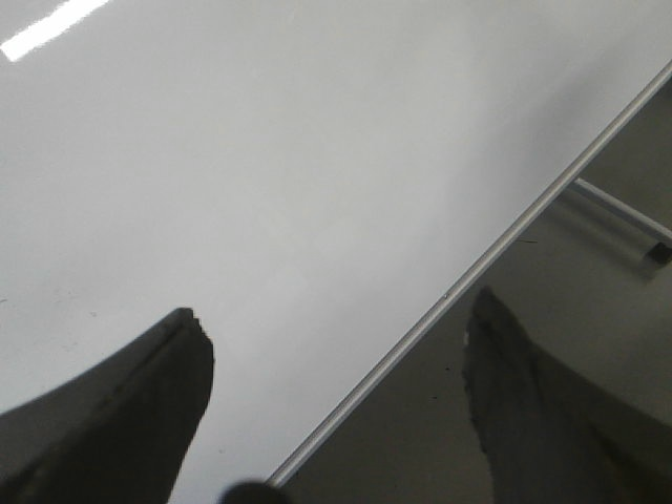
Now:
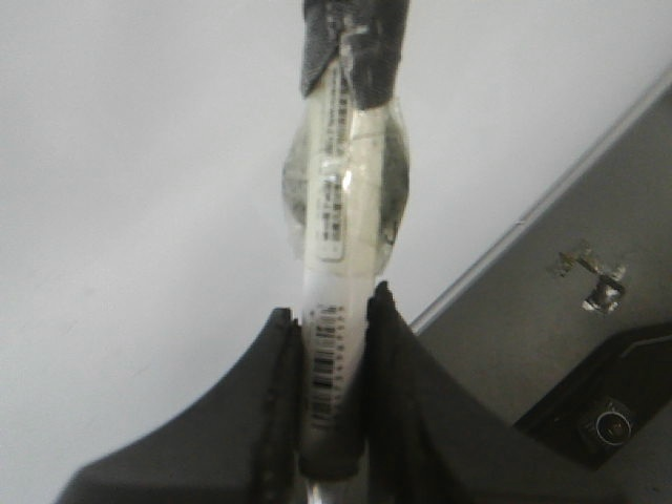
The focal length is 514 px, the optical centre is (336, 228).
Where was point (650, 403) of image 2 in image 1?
out of view
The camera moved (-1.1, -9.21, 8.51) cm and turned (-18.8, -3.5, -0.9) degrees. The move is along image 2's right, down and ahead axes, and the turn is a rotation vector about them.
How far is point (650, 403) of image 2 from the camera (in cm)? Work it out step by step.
Match in image 1: out of view, so can't triangulate
Depth by eye: about 82.2 cm
